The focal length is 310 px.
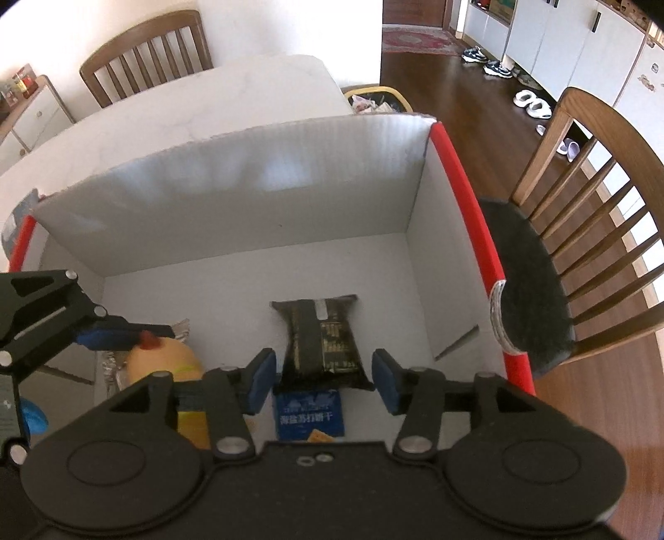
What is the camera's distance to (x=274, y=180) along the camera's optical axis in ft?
0.57

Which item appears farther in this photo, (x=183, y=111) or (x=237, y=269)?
(x=183, y=111)

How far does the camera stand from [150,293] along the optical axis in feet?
0.74

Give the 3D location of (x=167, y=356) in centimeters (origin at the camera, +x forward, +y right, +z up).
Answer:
(13.9, -7.9, -3.7)

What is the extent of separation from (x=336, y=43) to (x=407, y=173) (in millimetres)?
1073

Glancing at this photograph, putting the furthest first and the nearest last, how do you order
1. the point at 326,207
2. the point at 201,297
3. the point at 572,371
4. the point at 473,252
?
1. the point at 572,371
2. the point at 201,297
3. the point at 326,207
4. the point at 473,252

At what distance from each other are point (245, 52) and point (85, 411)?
1155 mm

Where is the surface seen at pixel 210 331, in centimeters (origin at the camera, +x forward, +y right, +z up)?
(21.2, -8.2, -3.4)

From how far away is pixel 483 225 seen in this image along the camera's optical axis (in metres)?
0.11

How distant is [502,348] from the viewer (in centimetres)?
10.0

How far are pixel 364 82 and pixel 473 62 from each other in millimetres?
1441

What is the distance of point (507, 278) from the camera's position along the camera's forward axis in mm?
542

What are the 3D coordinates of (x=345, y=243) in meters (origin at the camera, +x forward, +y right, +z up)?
(0.232, 0.016, 0.030)

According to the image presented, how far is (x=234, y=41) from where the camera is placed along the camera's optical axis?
0.80m

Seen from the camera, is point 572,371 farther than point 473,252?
Yes

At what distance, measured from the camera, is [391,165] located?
167 mm

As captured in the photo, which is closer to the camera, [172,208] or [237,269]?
[172,208]

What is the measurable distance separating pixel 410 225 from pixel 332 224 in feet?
0.18

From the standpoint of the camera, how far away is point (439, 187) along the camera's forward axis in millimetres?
144

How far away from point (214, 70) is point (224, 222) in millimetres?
359

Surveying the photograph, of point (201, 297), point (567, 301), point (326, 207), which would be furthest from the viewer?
point (567, 301)

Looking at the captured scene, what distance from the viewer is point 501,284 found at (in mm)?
102

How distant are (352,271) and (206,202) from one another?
11.2cm
